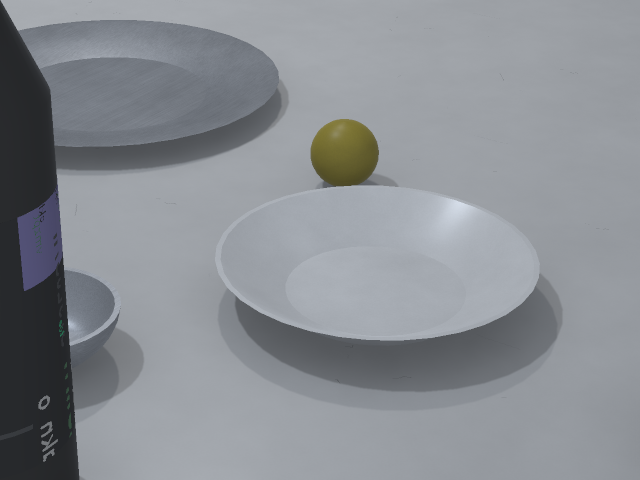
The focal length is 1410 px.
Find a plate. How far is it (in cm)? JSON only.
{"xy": [377, 263], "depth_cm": 78.7}
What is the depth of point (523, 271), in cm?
74.7
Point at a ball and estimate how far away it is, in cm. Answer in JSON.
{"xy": [344, 153], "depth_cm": 85.6}
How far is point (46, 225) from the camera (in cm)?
52.4
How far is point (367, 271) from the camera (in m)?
0.78
